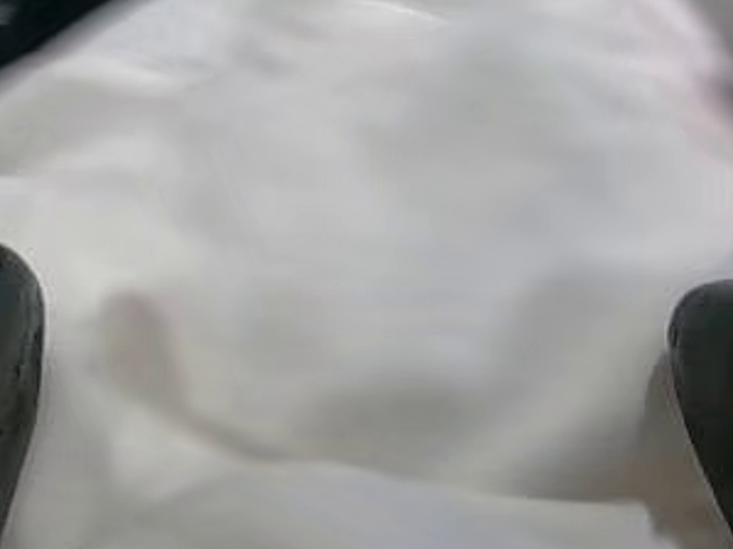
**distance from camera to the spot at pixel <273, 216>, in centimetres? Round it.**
Around 12 centimetres

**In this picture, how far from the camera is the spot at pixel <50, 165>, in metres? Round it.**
Around 0.13 metres

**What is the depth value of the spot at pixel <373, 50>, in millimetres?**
Around 139 millimetres

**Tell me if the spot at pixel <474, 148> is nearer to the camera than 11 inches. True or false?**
True

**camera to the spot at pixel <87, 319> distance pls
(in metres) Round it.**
Around 0.11 metres

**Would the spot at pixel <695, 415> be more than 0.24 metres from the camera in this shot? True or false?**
False

